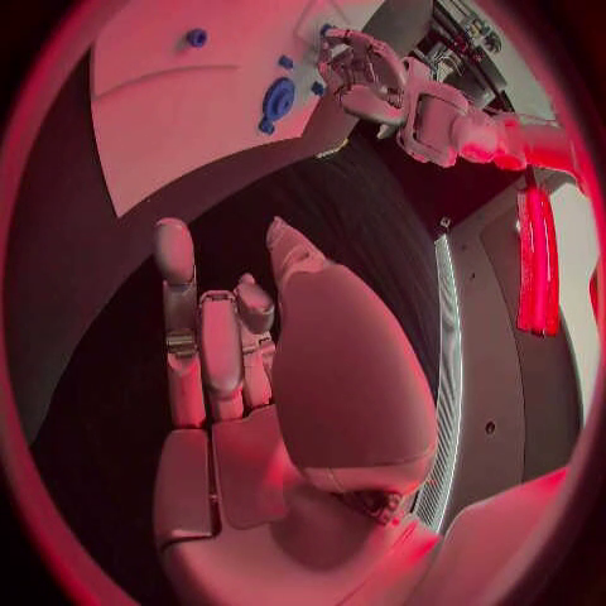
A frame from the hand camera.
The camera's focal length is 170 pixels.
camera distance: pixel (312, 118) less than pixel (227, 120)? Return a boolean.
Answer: false
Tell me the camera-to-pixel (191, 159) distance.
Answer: 16.2 centimeters
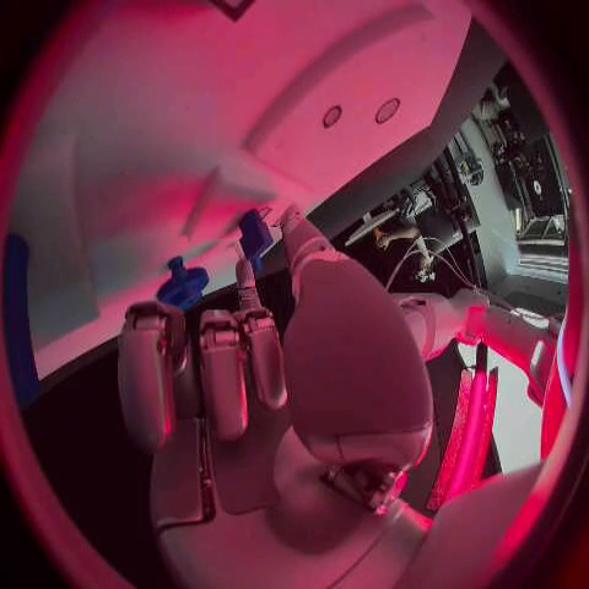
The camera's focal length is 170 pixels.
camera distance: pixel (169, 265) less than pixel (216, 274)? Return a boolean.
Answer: true
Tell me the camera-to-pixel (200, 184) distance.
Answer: 7.4 centimeters
